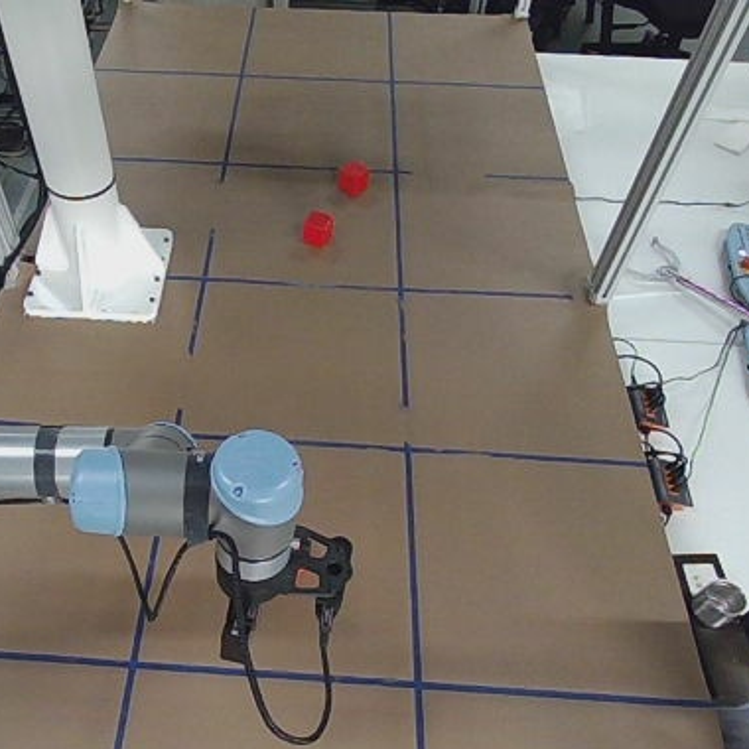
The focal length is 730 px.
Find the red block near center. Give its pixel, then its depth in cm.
(318, 227), 151.8 cm
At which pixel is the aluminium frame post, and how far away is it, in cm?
(726, 34), 101.8 cm
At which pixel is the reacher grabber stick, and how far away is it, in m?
(671, 271), 1.645 m
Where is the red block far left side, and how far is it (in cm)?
(353, 176), 162.0 cm
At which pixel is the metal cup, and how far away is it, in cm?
(716, 604), 108.6 cm
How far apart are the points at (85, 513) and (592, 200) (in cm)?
168.2
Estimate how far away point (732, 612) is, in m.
1.085
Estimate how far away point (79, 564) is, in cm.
111.1
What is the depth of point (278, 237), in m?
1.565
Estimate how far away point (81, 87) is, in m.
1.130
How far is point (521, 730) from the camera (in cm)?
97.6
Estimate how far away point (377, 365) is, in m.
1.349
